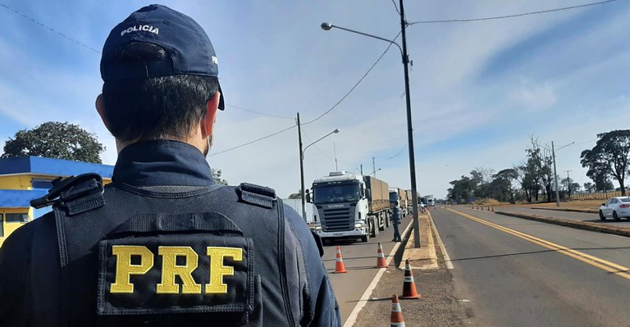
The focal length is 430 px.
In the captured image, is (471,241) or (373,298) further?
(471,241)

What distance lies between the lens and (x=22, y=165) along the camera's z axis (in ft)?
78.9

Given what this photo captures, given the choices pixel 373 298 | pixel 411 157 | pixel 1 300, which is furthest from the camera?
pixel 411 157

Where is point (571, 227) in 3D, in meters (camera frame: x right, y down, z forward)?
(13.25, 3.31, 22.20)

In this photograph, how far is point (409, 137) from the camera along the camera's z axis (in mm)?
16109

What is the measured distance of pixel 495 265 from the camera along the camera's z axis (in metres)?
11.7

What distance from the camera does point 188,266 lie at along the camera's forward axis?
111cm

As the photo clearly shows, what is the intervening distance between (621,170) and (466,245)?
260ft

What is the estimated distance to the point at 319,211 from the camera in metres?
19.6

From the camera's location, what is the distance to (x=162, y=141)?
4.33 ft

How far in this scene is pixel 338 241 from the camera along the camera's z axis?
2228 cm

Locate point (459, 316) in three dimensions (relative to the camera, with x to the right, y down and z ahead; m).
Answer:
(2.30, 2.44, 6.83)

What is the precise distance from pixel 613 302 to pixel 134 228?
8.27 metres

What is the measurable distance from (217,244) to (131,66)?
0.62 metres

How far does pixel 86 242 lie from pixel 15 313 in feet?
0.78

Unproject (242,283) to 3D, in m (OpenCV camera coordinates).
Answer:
(-0.19, 0.32, 1.14)

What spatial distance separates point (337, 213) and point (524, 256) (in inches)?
334

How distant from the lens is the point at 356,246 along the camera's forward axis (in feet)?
62.4

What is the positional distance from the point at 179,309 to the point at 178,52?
774 millimetres

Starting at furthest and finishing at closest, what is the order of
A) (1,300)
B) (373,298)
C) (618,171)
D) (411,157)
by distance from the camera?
(618,171) > (411,157) > (373,298) > (1,300)

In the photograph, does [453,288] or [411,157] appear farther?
[411,157]

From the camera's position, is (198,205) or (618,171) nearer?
(198,205)

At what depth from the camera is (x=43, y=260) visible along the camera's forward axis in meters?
1.10
